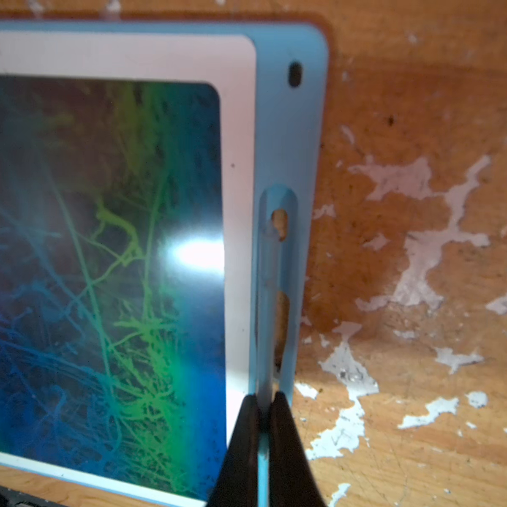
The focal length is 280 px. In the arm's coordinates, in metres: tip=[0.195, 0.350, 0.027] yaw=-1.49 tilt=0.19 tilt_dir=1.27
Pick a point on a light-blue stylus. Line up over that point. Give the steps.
Light-blue stylus: at (268, 282)
Going straight down, the gripper lands at: (273, 384)
Offset right in the image ≈ -0.002 m
Offset up in the image ≈ 0.040 m
Image right, in the arm's axes = (cos(yaw), sin(yaw)) = (cos(-1.49), sin(-1.49)) = (0.081, -0.997)
Image up, in the arm's axes = (-sin(yaw), cos(yaw)) = (0.997, 0.081)
Move = offset right × image right + offset up × image up = -0.002 × (0.081, -0.997) + 0.040 × (0.997, 0.081) = (0.040, 0.005) m
Goal = tip + move = (0.195, 0.350) + (0.040, 0.005) = (0.235, 0.355) m
Distance to move = √(0.040² + 0.005²) = 0.040 m
Lined up before the move (within 0.02 m)? 0.040 ≥ 0.02, so no
